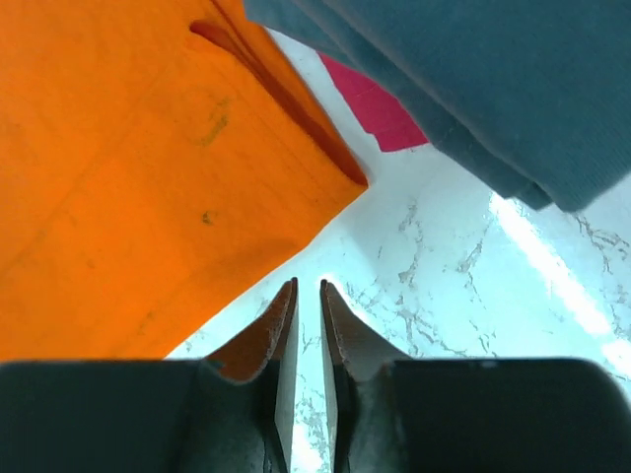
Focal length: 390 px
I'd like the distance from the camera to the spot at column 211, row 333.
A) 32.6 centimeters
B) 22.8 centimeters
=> B
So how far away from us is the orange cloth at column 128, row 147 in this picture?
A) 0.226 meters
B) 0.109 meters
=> A
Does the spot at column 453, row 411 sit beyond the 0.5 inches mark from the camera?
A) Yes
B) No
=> A
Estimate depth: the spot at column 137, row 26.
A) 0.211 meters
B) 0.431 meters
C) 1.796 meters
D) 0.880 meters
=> A
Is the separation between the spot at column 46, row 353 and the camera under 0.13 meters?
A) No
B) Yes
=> A
